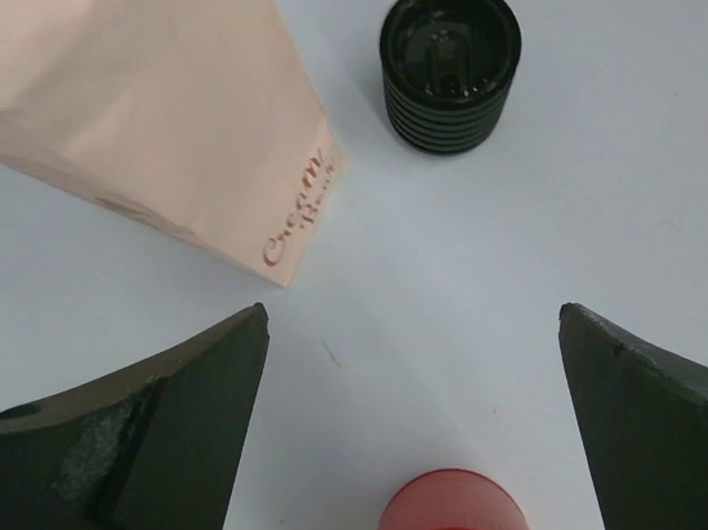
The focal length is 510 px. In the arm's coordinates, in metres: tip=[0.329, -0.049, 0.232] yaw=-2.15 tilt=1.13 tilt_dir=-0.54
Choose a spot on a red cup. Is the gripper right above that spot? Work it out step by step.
Red cup: at (448, 512)
Where the gripper would land: (440, 357)
Gap right in the picture ≈ 0.006 m
Gap up in the picture ≈ -0.081 m
Picture right, in the arm's axes = (cos(yaw), sin(yaw)) = (cos(-2.15), sin(-2.15)) = (-0.547, -0.837)
Picture up, in the arm's axes = (-sin(yaw), cos(yaw)) = (0.837, -0.547)
Move = gap right × picture right + gap up × picture up = 0.006 × (-0.547, -0.837) + (-0.081) × (0.837, -0.547) = (-0.071, 0.039) m
Target = tip + move = (0.329, -0.049) + (-0.071, 0.039) = (0.258, -0.010) m
Length of the move = √((-0.071)² + 0.039²) = 0.081 m
Lined up (within 0.02 m)? 0.081 ≥ 0.02, so no
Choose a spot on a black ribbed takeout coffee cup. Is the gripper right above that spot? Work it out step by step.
Black ribbed takeout coffee cup: at (452, 36)
Where the gripper would land: (440, 357)
Gap right in the picture ≈ 0.015 m
Gap up in the picture ≈ 0.202 m
Picture right, in the arm's axes = (cos(yaw), sin(yaw)) = (cos(-2.15), sin(-2.15)) = (-0.547, -0.837)
Picture up, in the arm's axes = (-sin(yaw), cos(yaw)) = (0.837, -0.547)
Move = gap right × picture right + gap up × picture up = 0.015 × (-0.547, -0.837) + 0.202 × (0.837, -0.547) = (0.161, -0.123) m
Target = tip + move = (0.329, -0.049) + (0.161, -0.123) = (0.490, -0.172) m
Length of the move = √(0.161² + (-0.123)²) = 0.203 m
Lined up (within 0.02 m)? 0.203 ≥ 0.02, so no
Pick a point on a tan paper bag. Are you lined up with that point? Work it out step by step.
Tan paper bag: at (159, 99)
Where the gripper would land: (440, 357)
Gap right in the picture ≈ -0.093 m
Gap up in the picture ≈ 0.082 m
Picture right, in the arm's axes = (cos(yaw), sin(yaw)) = (cos(-2.15), sin(-2.15)) = (-0.547, -0.837)
Picture up, in the arm's axes = (-sin(yaw), cos(yaw)) = (0.837, -0.547)
Move = gap right × picture right + gap up × picture up = -0.093 × (-0.547, -0.837) + 0.082 × (0.837, -0.547) = (0.120, 0.033) m
Target = tip + move = (0.329, -0.049) + (0.120, 0.033) = (0.449, -0.016) m
Length of the move = √(0.120² + 0.033²) = 0.124 m
Lined up (within 0.02 m)? 0.124 ≥ 0.02, so no
